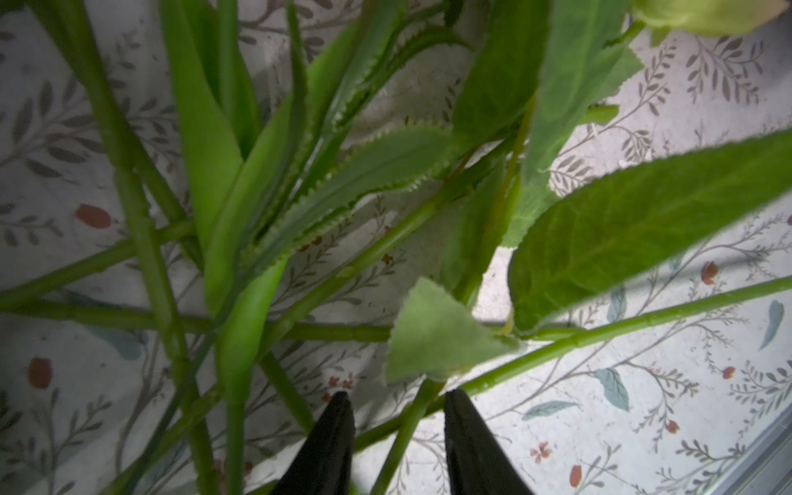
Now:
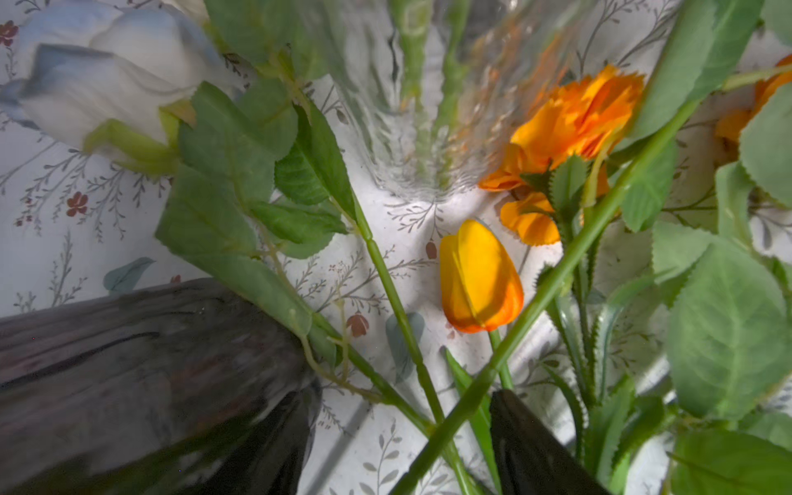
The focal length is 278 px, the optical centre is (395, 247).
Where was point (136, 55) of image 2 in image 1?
out of view
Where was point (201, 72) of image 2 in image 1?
out of view
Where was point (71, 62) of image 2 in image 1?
out of view
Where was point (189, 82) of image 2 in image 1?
out of view
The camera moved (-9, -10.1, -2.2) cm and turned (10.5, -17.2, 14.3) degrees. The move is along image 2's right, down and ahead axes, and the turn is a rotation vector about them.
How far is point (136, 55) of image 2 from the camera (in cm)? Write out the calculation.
Match in image 1: out of view, so can't triangulate
Estimated depth ≈ 10.6 cm
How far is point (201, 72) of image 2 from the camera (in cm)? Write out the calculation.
Match in image 1: out of view, so can't triangulate
Estimated depth ≈ 12.6 cm
